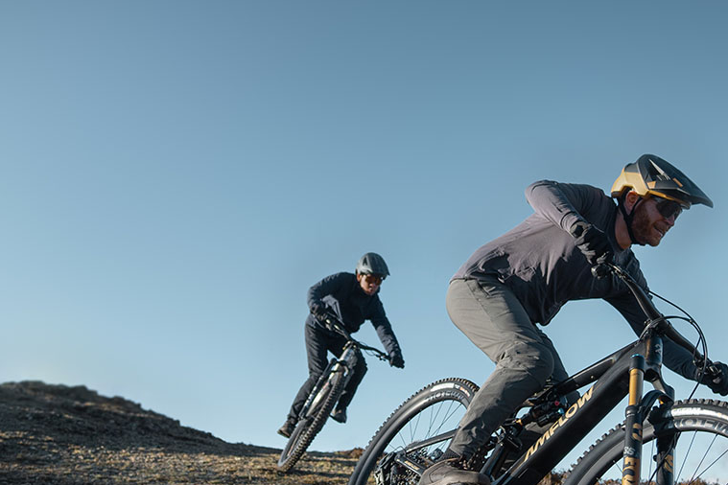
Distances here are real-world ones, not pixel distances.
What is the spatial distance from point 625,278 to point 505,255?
1.20 meters

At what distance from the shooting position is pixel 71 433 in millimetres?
14285

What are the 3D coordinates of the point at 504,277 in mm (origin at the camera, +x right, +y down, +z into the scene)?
(924, 232, 4897)

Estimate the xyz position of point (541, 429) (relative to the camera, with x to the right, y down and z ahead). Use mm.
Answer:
(1138, 1206, 4735)

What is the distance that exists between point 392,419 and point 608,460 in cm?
262

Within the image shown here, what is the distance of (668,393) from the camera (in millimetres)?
3934

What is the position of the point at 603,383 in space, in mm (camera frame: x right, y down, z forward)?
(1367, 808, 4185)

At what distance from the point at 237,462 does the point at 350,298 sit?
317 centimetres

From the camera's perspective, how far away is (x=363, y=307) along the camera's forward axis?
11.4m

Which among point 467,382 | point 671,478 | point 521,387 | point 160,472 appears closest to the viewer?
point 671,478

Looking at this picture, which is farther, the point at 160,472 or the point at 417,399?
the point at 160,472

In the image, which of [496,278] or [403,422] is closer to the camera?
[496,278]

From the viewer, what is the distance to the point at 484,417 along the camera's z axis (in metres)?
4.45

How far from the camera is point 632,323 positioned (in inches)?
195

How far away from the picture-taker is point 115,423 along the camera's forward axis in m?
16.3

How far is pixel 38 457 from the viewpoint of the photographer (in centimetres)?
1125

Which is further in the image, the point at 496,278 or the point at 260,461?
the point at 260,461

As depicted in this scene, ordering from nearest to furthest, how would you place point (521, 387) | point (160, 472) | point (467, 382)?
point (521, 387)
point (467, 382)
point (160, 472)

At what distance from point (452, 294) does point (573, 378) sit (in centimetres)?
99

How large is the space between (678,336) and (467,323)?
1.38 meters

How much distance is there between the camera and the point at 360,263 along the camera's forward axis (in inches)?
439

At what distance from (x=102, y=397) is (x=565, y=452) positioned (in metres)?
18.2

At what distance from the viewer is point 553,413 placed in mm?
4698
